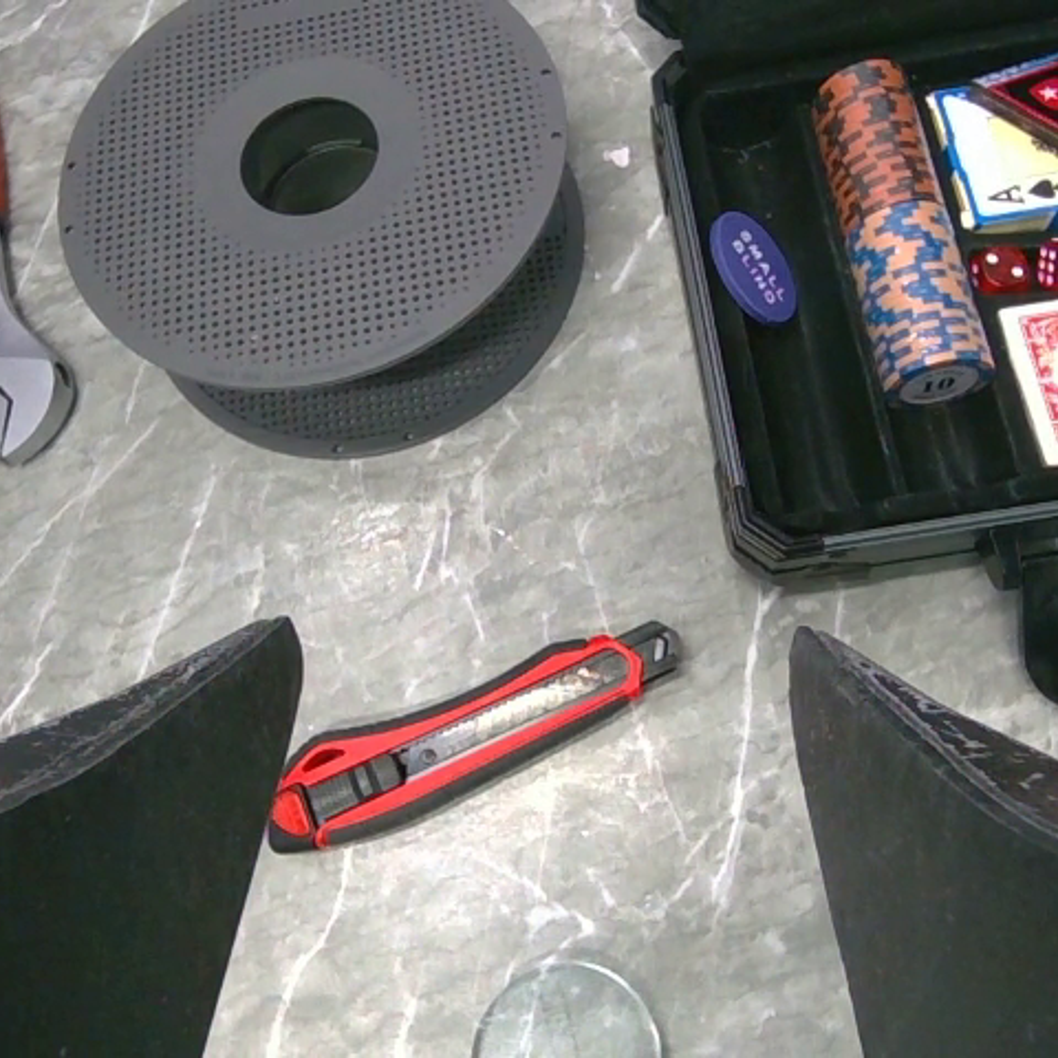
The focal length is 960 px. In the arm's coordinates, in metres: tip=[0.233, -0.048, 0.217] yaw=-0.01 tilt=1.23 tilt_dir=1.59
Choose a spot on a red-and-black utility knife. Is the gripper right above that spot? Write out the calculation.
Red-and-black utility knife: pixel (384, 772)
Spot straight below the gripper: (610, 777)
Offset right in the picture ≈ -0.079 m
Offset up in the picture ≈ -0.001 m
Picture right, in the arm's axes = (cos(yaw), sin(yaw)) = (cos(-0.01), sin(-0.01)) = (1.000, -0.010)
Picture up, in the arm's axes = (-sin(yaw), cos(yaw)) = (0.010, 1.000)
Move = offset right * picture right + offset up * picture up = -0.079 * (1.000, -0.010) + (-0.001) * (0.010, 1.000) = (-0.079, 0.000) m
Goal = tip + move = (0.233, -0.048) + (-0.079, 0.000) = (0.154, -0.048) m
Length of the move = sqrt((-0.079)^2 + 0.000^2) = 0.079 m
Lined up (within 0.02 m)? 0.079 >= 0.02, so no
